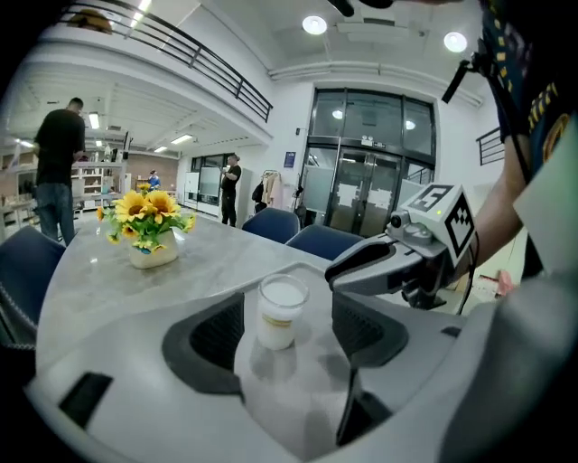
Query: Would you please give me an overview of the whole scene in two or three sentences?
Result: This is a wide-angle view of a bright, high-ceilinged indoor space, with a small whitish cup between gripper jaws at a table. Yellow sunflowers in a pale pot stand on the table, with dark blue chairs around it. People are visible in the background, along with glass doors and an upper level with a dark railing.
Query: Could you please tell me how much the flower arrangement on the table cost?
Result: Sorry, the photo can't show its price.
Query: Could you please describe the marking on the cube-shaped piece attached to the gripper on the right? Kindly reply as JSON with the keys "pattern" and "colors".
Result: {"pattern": "square fiducial-style marker", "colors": ["black", "white"]}
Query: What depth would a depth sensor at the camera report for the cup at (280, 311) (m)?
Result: 0.12 meters.
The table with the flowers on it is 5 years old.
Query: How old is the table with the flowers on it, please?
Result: 5 years
